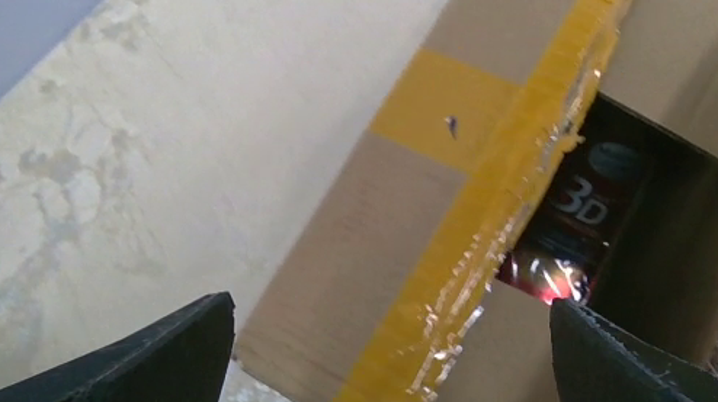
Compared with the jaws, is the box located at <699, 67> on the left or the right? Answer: Right, judging by the image.
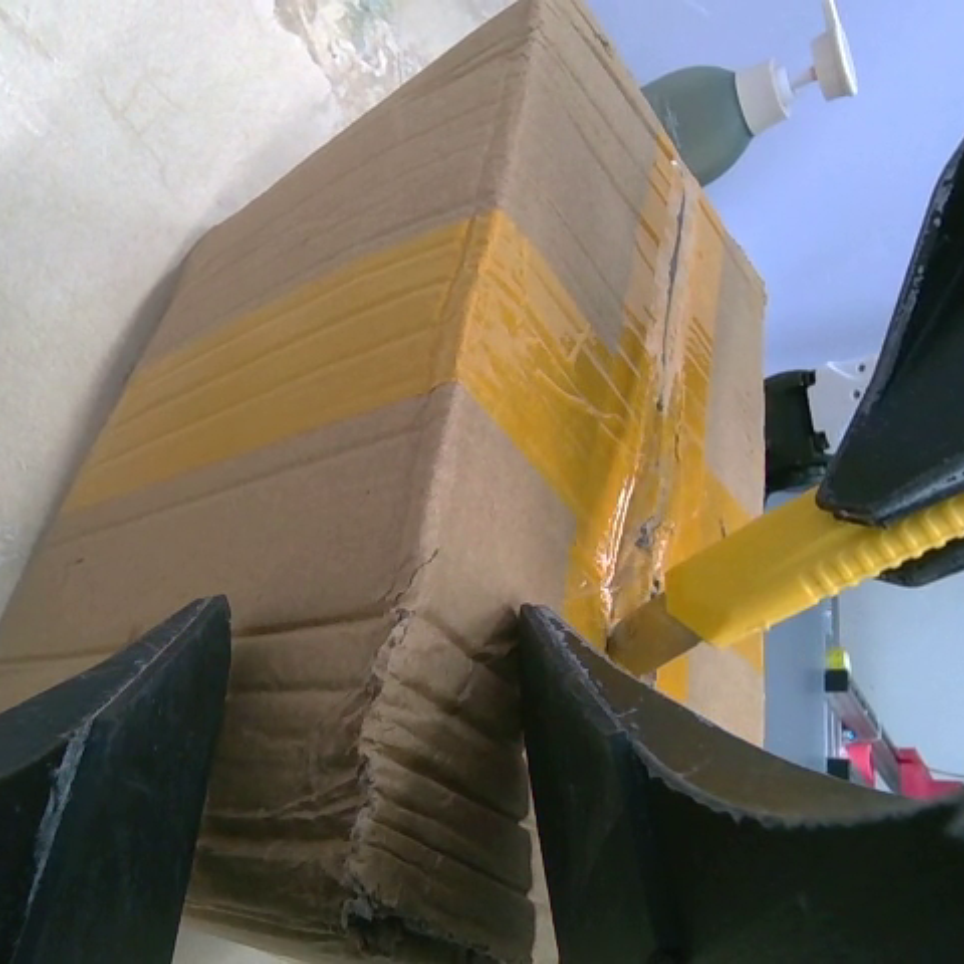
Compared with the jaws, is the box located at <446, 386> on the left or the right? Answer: Right, judging by the image.
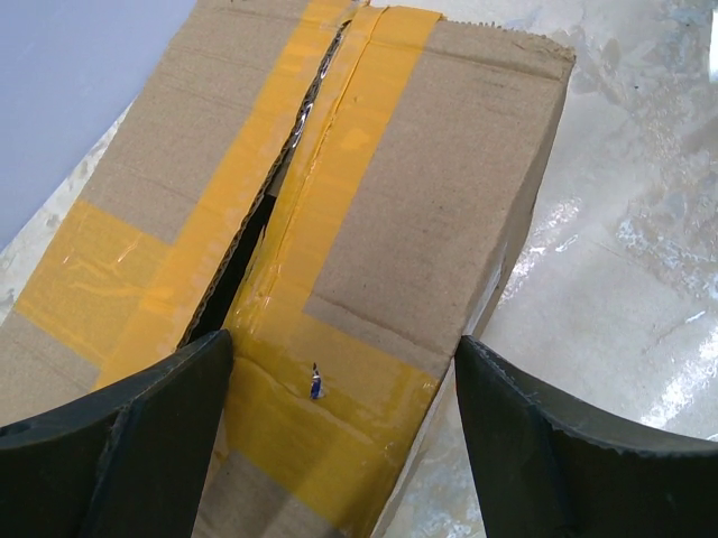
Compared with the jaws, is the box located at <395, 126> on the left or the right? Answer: Right, judging by the image.
